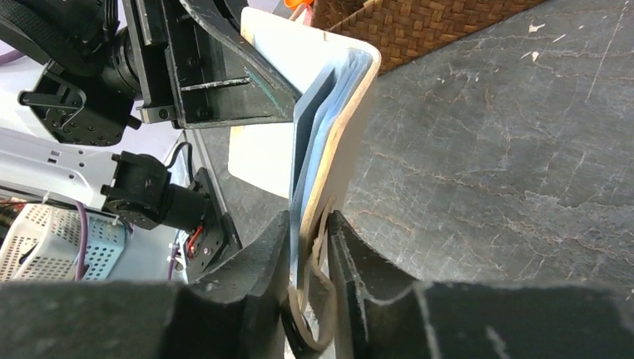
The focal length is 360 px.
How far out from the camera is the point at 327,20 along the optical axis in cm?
37.8

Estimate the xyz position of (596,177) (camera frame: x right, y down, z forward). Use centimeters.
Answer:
(16.1, -0.1, 20.8)

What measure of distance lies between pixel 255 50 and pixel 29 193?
2.515ft

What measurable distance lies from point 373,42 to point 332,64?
0.638ft

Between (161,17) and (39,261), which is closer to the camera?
(161,17)

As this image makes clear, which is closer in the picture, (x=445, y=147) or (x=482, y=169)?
(x=482, y=169)

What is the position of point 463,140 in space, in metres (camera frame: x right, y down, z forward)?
(0.113, -0.030, 0.280)

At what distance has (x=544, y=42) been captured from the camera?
25.9 centimetres

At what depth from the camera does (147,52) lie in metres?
0.21

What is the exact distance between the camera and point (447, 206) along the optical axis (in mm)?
270

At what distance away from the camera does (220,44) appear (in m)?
0.20

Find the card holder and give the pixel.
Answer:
(351,129)

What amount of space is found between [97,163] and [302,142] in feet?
1.36

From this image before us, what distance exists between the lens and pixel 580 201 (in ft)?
0.69

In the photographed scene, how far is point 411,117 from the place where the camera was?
32.6 centimetres

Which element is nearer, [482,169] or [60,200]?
[482,169]

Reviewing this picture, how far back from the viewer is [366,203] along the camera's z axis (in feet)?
1.08

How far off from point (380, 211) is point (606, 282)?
0.526 feet
